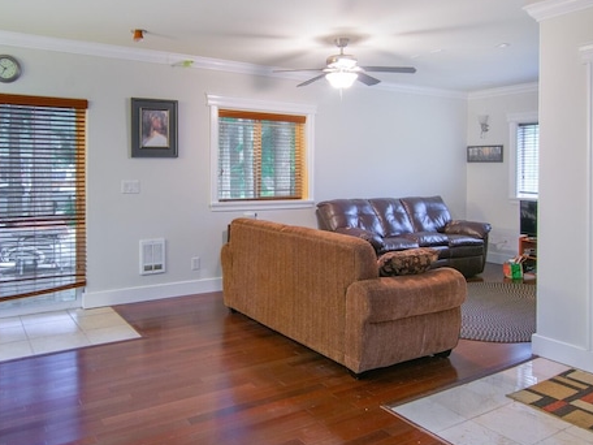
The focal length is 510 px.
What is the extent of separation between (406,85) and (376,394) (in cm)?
507

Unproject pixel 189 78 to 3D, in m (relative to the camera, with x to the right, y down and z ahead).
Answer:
(-1.12, -1.49, 5.30)

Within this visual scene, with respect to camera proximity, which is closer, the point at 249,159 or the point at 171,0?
the point at 171,0

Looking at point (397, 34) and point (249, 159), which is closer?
point (397, 34)

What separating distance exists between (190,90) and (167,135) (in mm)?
567

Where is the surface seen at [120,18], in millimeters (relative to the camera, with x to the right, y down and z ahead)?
(-1374, -1583, 3940)

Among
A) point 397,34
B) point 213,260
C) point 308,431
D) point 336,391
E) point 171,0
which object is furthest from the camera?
point 213,260

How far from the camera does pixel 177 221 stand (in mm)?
5283

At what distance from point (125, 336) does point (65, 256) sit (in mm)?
1227

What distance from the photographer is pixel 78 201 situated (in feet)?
15.4

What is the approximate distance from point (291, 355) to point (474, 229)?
3823 mm

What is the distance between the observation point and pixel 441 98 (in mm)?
7602

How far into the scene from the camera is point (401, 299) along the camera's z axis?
10.4ft

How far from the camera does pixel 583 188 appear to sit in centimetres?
348

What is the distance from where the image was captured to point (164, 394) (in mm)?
2899

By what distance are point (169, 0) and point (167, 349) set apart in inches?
97.6

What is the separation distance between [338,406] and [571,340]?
5.82ft

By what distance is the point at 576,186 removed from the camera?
3.52 metres

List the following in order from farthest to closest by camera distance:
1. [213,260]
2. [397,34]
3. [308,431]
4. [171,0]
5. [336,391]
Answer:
[213,260] → [397,34] → [171,0] → [336,391] → [308,431]

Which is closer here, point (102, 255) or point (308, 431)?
point (308, 431)

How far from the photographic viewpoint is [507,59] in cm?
562

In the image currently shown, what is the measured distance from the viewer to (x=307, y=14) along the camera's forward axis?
3.94 meters

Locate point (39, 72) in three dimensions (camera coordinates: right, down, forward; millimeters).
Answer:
(-2299, -1345, 4456)
